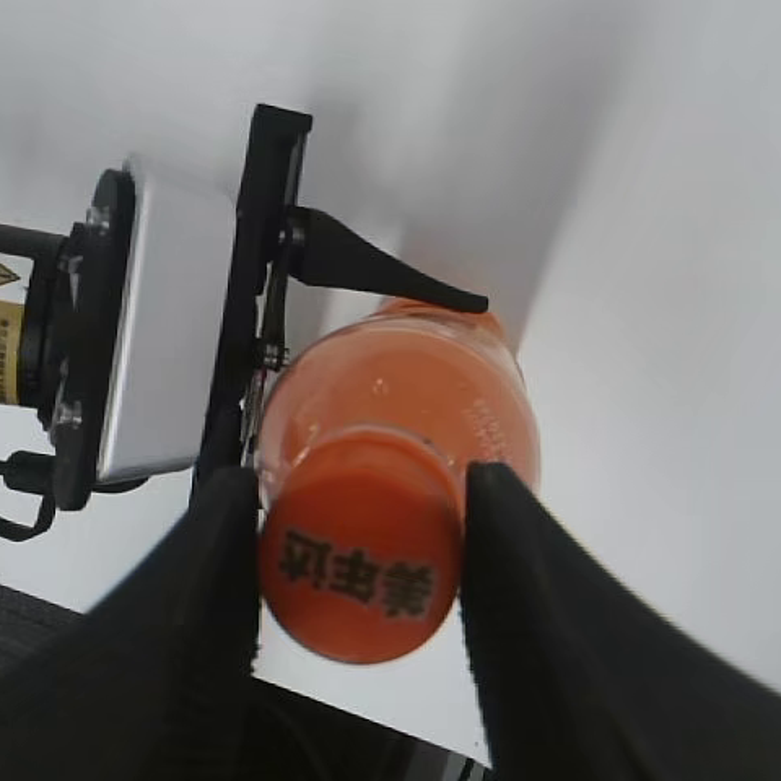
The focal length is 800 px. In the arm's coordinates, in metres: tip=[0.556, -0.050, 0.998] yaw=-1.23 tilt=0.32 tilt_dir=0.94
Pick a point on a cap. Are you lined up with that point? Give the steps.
Cap: at (360, 563)
Where the gripper would land: (365, 527)
Error right in the image: about 0.001 m
Error up in the image: about -0.001 m
Image right, in the arm's axes = (cos(yaw), sin(yaw)) = (cos(-1.23), sin(-1.23)) = (0.334, -0.942)
Image up, in the arm's axes = (-sin(yaw), cos(yaw)) = (0.942, 0.334)
Move = error right * image right + error up * image up = 0.001 * (0.334, -0.942) + (-0.001) * (0.942, 0.334) = (-0.001, -0.001) m
Goal = tip + move = (0.556, -0.050) + (-0.001, -0.001) = (0.555, -0.051) m
Distance to move = sqrt((-0.001)^2 + (-0.001)^2) = 0.001 m
Lined up (within 0.02 m)? 0.001 < 0.02, so yes
